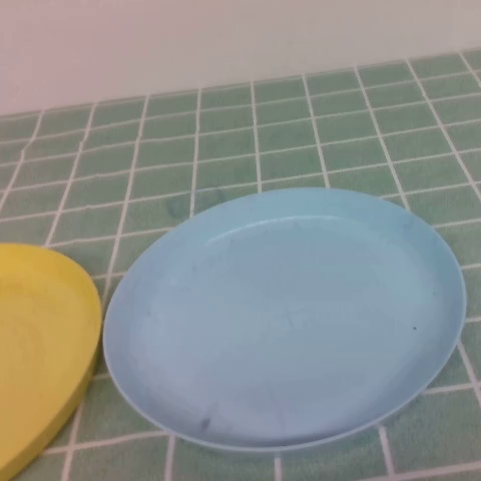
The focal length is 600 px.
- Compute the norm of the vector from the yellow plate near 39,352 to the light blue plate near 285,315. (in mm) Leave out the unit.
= 134
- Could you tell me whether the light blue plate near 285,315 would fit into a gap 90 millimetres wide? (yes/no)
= No.
